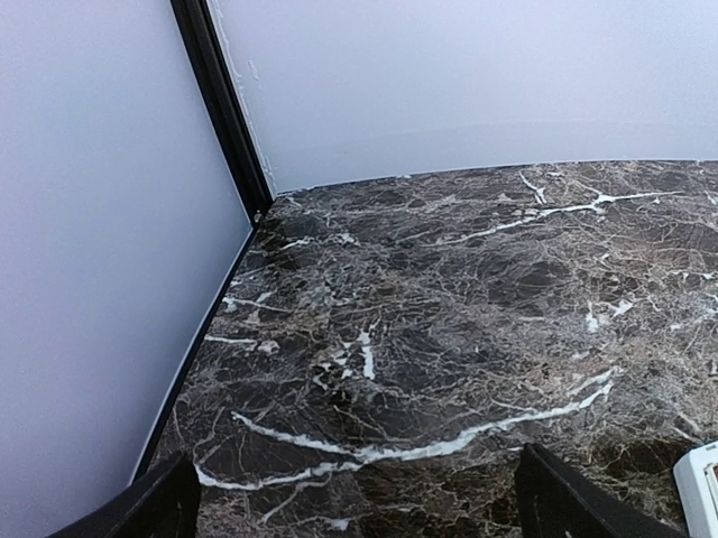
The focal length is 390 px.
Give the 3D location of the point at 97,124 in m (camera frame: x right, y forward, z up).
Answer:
(-0.195, 0.239, 0.112)

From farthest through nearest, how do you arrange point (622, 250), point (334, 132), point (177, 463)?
point (334, 132) > point (622, 250) > point (177, 463)

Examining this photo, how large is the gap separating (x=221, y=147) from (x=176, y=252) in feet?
0.550

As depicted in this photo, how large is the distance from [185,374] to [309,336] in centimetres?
10.2

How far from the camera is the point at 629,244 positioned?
10.08 inches

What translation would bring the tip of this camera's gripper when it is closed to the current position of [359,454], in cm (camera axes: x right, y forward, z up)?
(0.3, 9.4, -4.3)

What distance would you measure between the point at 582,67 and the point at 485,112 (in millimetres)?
132

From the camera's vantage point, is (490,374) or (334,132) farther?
(334,132)

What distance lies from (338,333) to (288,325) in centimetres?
4.0

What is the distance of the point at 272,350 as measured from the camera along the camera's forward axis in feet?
0.851

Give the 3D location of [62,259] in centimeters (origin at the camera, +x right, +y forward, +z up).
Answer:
(-18.9, 20.4, 0.7)

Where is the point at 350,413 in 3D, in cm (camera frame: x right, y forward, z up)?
(0.1, 20.8, -8.1)

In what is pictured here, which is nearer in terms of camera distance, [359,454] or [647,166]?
[359,454]

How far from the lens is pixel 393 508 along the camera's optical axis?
159 millimetres

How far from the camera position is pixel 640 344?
7.43 inches

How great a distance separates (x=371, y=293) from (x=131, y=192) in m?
0.212

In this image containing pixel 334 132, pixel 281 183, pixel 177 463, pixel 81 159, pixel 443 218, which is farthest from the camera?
pixel 281 183

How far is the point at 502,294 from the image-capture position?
25.3 cm

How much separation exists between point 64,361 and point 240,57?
36.6cm

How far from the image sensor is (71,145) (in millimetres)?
215

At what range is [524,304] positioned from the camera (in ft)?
0.789

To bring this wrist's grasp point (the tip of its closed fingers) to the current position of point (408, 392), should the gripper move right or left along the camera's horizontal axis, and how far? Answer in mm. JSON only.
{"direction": "right", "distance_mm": 31}

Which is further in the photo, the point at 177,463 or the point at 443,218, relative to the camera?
the point at 443,218

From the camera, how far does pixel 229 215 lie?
42.9 centimetres

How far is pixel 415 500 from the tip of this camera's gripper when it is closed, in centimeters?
9.3

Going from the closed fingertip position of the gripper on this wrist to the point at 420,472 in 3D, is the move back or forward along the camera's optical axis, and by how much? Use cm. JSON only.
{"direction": "forward", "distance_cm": 7.9}

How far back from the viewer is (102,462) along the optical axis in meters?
0.195
